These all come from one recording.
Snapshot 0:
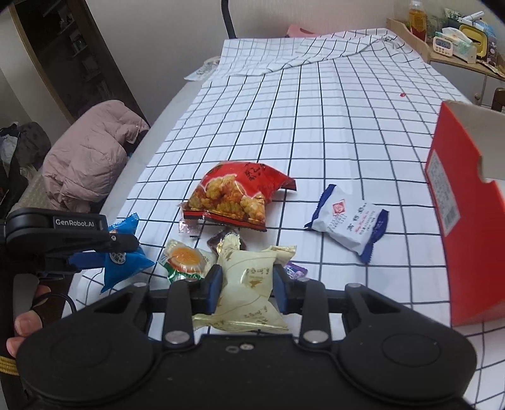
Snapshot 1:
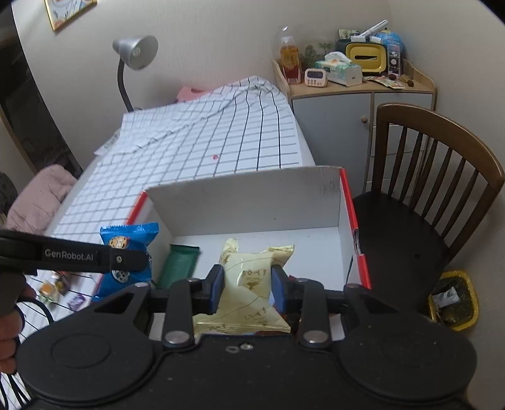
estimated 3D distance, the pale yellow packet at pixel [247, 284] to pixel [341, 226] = 20.4 cm
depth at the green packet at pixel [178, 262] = 34.0 cm
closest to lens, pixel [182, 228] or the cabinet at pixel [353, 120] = pixel [182, 228]
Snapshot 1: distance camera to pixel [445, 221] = 58.1 cm
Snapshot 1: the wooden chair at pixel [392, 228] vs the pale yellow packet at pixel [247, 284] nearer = the pale yellow packet
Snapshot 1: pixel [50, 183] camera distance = 91.5 cm
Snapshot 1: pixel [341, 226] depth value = 29.4 cm
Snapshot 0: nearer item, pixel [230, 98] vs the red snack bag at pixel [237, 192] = the red snack bag at pixel [237, 192]
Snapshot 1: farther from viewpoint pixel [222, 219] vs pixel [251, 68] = pixel [251, 68]
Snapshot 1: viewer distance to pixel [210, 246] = 36.2 cm
